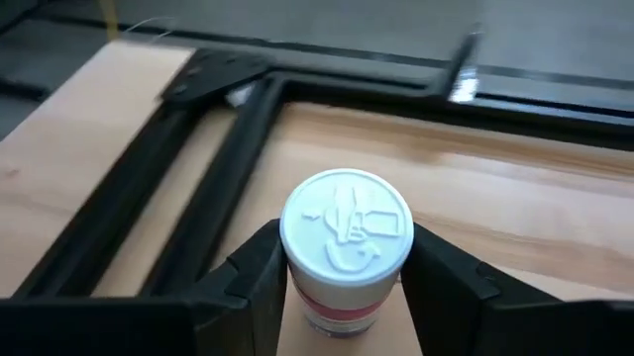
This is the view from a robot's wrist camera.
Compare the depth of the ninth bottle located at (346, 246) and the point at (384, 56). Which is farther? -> the point at (384, 56)
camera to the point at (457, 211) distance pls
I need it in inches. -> 6.9 in
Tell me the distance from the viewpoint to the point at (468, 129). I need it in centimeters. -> 20.8 cm
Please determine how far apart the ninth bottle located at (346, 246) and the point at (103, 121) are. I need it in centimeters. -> 22.4 cm
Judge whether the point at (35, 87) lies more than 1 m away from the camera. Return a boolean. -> true
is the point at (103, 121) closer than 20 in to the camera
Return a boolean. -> true
